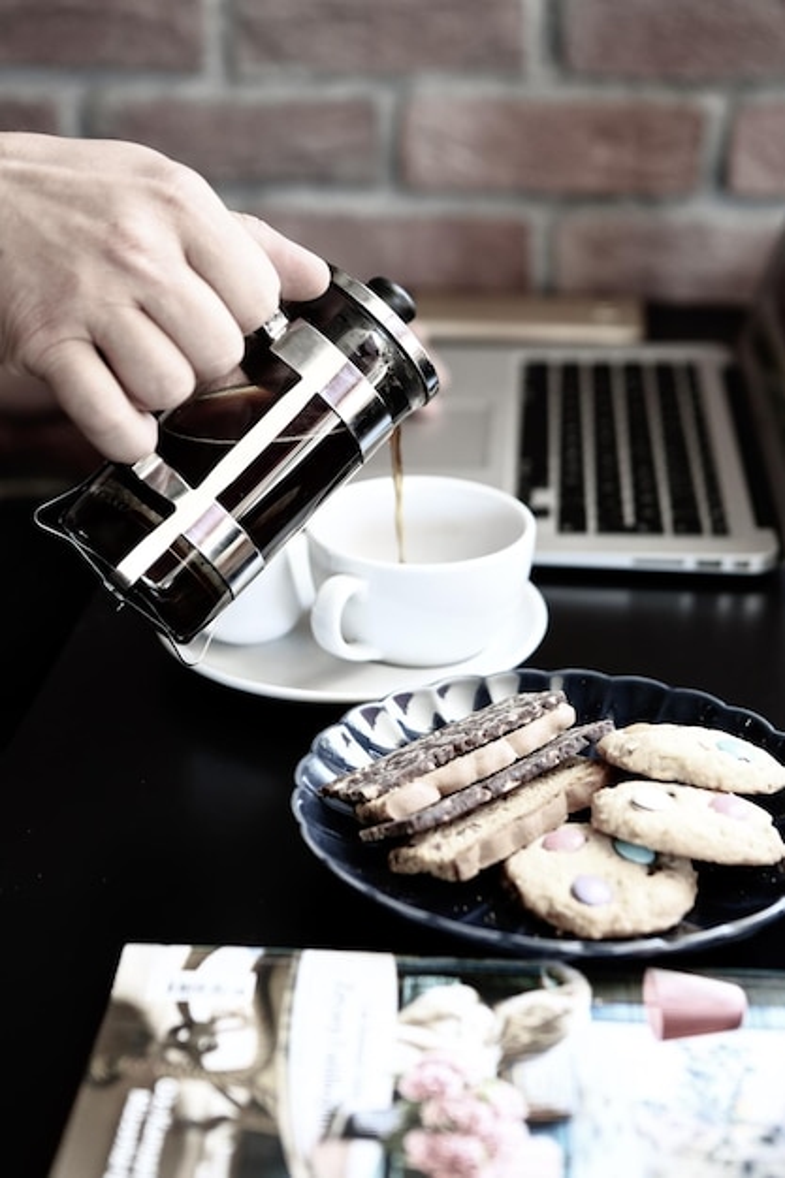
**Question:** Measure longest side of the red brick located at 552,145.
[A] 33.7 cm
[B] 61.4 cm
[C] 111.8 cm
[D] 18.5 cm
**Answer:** D

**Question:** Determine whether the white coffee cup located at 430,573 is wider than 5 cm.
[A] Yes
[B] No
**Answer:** A

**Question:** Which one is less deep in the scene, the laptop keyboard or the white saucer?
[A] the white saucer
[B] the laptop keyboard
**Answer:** A

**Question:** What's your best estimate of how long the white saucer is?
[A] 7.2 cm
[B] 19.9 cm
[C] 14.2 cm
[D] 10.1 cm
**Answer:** C

